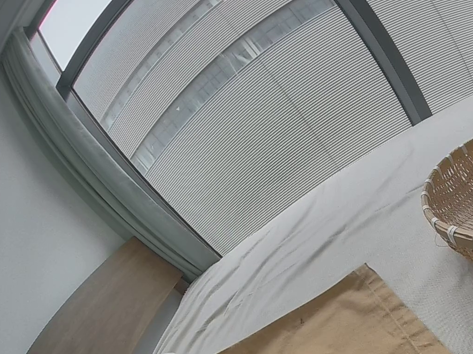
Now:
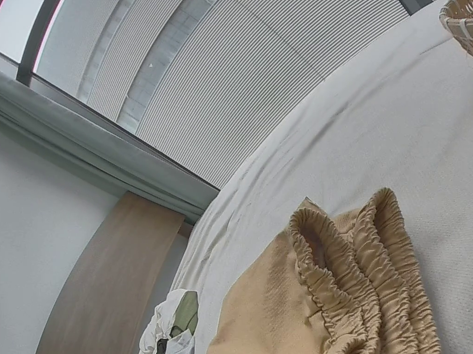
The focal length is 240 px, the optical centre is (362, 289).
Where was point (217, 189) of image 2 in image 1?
[218, 255]
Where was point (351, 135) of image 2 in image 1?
[345, 265]
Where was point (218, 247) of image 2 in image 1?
[216, 324]
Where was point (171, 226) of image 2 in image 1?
[168, 280]
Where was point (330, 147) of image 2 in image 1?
[327, 270]
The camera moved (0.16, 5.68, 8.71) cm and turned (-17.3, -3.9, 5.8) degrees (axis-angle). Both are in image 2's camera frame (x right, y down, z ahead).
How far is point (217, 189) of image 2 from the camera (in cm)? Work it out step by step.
Same point in image 1: (218, 255)
Lens distortion: too large to triangulate
Depth by eye ≈ 121.3 cm
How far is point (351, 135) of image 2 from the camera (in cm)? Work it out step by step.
Same point in image 1: (345, 265)
Lens distortion: too large to triangulate
Depth by eye ≈ 31.2 cm
